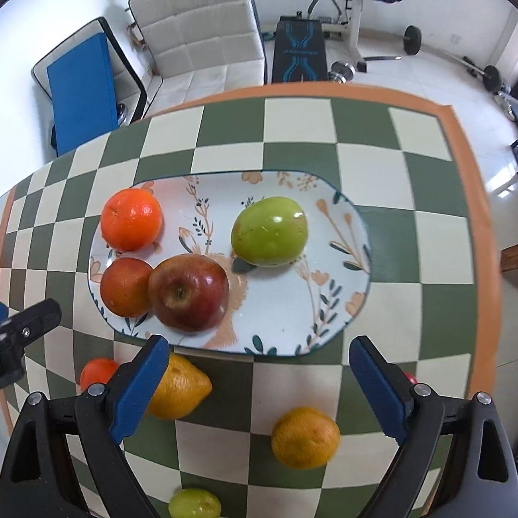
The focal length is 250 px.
(1) Could you tell me the width of the green apple @ column 268, row 230? Answer in cm. Round it.
Solution: around 6 cm
(2) Camera distance of the lemon @ column 176, row 392? Answer in cm. Round it.
Solution: around 17 cm
(3) Quick one: the floral plate @ column 292, row 318 or the red apple @ column 188, row 293, which is farther out from the camera?
Solution: the floral plate
(4) What depth does the camera see the green apple @ column 268, row 230 at? Answer in cm. Round it.
Solution: around 17 cm
